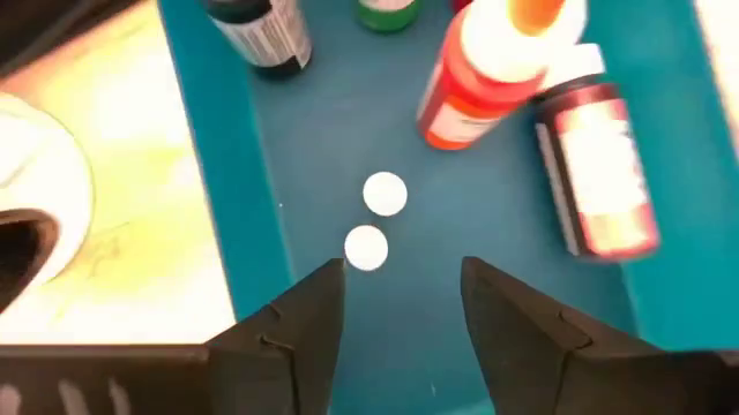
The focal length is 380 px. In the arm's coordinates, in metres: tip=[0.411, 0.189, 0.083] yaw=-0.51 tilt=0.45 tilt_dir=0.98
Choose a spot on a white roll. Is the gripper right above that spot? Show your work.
White roll: at (34, 197)
Spot straight below the gripper: (386, 264)
Gap right in the picture ≈ -0.174 m
Gap up in the picture ≈ 0.033 m
Picture right, in the arm's axes = (cos(yaw), sin(yaw)) = (cos(-0.51), sin(-0.51)) = (0.873, -0.488)
Picture up, in the arm's axes = (-sin(yaw), cos(yaw)) = (0.488, 0.873)
Move = gap right × picture right + gap up × picture up = -0.174 × (0.873, -0.488) + 0.033 × (0.488, 0.873) = (-0.136, 0.114) m
Goal = tip + move = (0.411, 0.189) + (-0.136, 0.114) = (0.275, 0.303) m
Distance to move = √((-0.136)² + 0.114²) = 0.177 m
Lined up (within 0.02 m)? 0.177 ≥ 0.02, so no
